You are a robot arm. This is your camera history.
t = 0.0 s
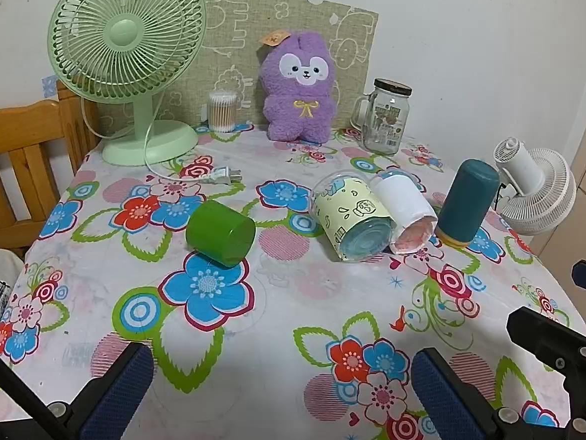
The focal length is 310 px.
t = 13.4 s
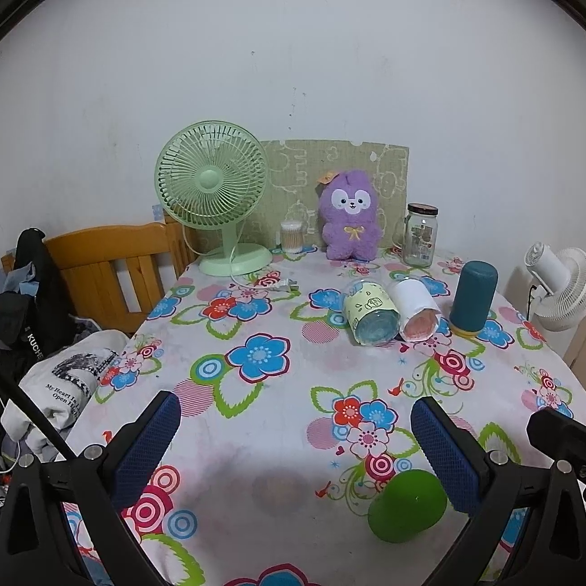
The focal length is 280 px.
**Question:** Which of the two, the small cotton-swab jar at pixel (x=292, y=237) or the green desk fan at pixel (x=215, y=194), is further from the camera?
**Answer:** the small cotton-swab jar

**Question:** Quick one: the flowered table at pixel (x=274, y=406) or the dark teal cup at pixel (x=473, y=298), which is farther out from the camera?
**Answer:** the dark teal cup

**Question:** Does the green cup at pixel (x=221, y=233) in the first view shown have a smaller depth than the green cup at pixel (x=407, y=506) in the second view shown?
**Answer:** no

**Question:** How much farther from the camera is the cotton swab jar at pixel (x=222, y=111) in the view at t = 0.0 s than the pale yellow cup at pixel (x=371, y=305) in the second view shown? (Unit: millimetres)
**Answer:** 185 millimeters

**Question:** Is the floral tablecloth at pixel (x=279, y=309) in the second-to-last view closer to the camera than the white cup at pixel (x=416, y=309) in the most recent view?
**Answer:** yes

